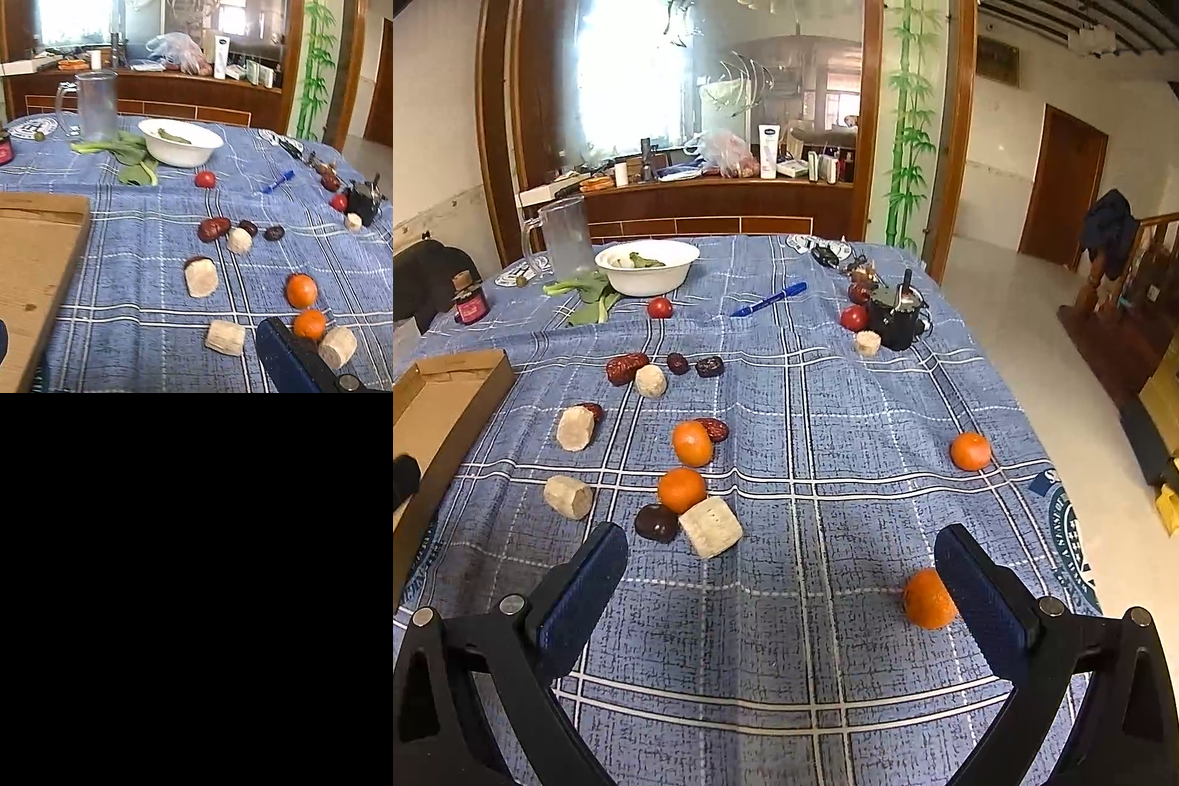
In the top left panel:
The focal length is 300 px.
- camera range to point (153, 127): 22 inches
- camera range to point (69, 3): 44 inches
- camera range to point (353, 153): 135 inches
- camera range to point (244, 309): 11 inches
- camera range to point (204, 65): 40 inches
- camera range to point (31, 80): 43 inches
